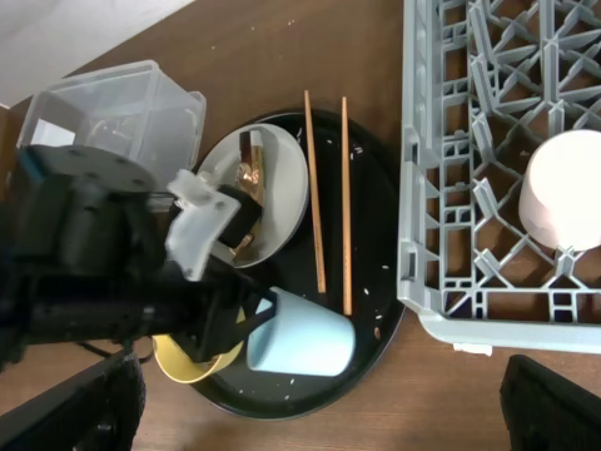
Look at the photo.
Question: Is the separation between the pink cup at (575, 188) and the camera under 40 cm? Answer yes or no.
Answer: yes

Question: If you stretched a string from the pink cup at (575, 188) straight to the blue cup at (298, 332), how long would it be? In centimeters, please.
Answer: I'd say 23.1 cm.

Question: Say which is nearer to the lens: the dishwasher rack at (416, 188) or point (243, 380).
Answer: The dishwasher rack at (416, 188) is in front.

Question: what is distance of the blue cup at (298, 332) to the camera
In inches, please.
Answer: Depth: 13.6 in.

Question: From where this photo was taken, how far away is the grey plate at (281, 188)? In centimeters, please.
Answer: Its depth is about 50.5 cm.

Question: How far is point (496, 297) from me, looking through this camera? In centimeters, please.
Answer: Roughly 34.5 cm from the viewpoint.

